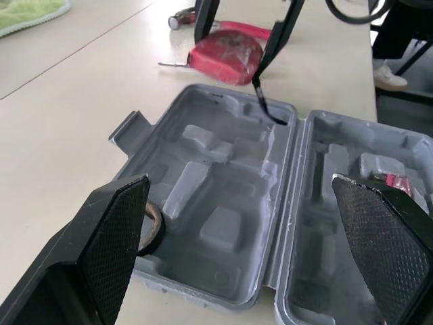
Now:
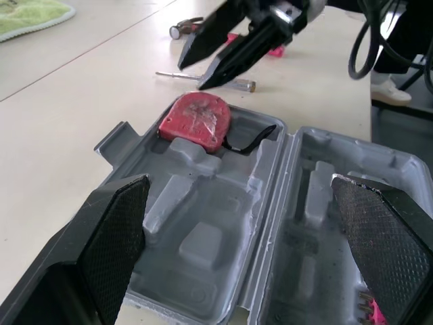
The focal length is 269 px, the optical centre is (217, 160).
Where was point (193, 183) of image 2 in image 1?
[209, 169]
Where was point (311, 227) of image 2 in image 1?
[328, 208]
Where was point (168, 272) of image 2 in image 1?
[191, 257]
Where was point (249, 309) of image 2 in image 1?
[276, 287]
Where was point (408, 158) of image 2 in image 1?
[420, 138]
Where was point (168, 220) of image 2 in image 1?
[187, 206]
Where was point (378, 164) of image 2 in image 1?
[389, 144]
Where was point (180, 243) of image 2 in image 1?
[200, 228]
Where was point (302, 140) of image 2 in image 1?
[314, 124]
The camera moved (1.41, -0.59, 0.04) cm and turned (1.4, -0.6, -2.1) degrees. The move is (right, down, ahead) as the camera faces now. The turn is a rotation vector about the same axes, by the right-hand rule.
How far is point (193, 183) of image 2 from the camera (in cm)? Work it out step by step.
Same point in image 1: (209, 169)
Lens distortion: small
Corrected for the turn = (209, 169) rotated by (-1.4, 0.6, 2.1) degrees = (211, 175)
Disparity in x = 211 − 193 = 18 px
Pixels from centre = 211 − 217 = -6 px
Depth = (focal length × move right − pixels from centre × move ahead) ÷ disparity = (269 × 1.41 − (-6) × 0.04) ÷ 18 = (379.29 − (-0.24)) ÷ 18 = 379.53 ÷ 18 = 21.1 cm
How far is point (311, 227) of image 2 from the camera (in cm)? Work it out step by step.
Same point in image 1: (328, 208)
Lens distortion: small
Corrected for the turn = (328, 208) rotated by (-1.4, 0.6, 2.1) degrees = (330, 219)
Disparity in x = 330 − 311 = 19 px
Pixels from centre = 330 − 217 = 113 px
Depth = (focal length × move right − pixels from centre × move ahead) ÷ disparity = (269 × 1.41 − 113 × 0.04) ÷ 19 = (379.29 − 4.52) ÷ 19 = 374.77 ÷ 19 = 19.7 cm
